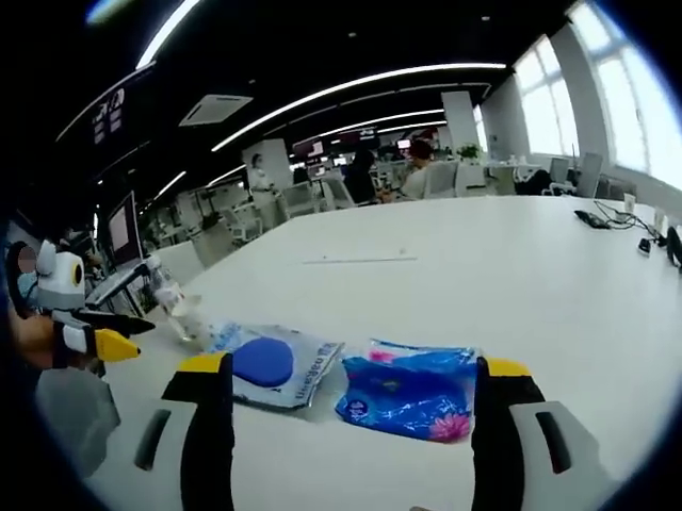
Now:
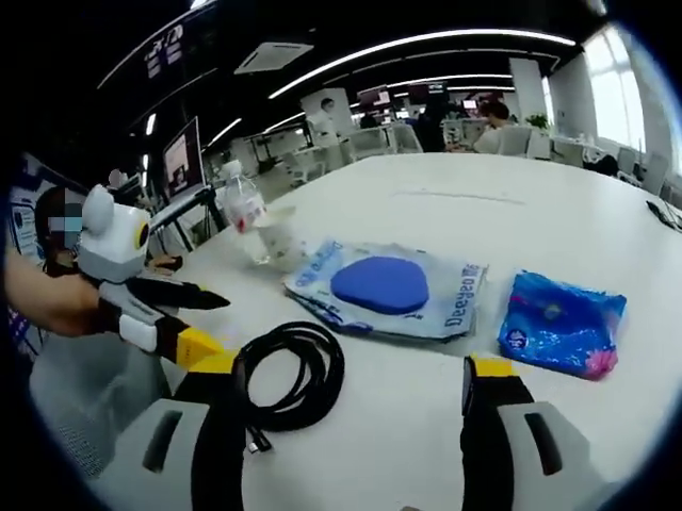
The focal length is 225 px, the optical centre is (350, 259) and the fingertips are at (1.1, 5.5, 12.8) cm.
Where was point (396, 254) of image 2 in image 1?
[276, 336]
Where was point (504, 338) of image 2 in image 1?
[344, 407]
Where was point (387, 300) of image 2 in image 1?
[260, 376]
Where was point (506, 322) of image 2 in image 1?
[346, 394]
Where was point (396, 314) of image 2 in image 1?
[266, 387]
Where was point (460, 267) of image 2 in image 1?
[318, 347]
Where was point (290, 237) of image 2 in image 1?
[199, 323]
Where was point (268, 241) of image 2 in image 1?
[183, 326]
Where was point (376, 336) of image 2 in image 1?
[252, 404]
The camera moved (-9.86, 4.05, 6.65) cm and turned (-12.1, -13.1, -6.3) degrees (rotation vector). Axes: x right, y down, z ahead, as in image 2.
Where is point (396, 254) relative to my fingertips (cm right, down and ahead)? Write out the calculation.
In image 1: (276, 336)
Lens distortion: too large to triangulate
Depth by eye ≈ 27.0 cm
Right of the camera = (x - centre x) × depth / focal length = (396 - 350) × 27.0 / 225 = 5.5 cm
Down from the camera = (y - centre y) × depth / focal length = (254 - 259) × 27.0 / 225 = -0.6 cm
Offset = (right, down, depth) - fingertips = (5.5, -0.6, 27.0) - (1.1, 5.5, 12.8) = (4.4, -6.1, 14.2) cm
Between the fingers? no
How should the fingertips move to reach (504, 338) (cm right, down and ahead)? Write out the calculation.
In image 1: (344, 407)
Lens distortion: too large to triangulate
Depth by eye ≈ 14.2 cm
Right of the camera ≈ 12.3 cm
Down from the camera ≈ 6.3 cm
Offset = (right, down, depth) - fingertips = (12.3, 6.3, 14.2) - (1.1, 5.5, 12.8) = (11.2, 0.8, 1.4) cm
Between the fingers? no
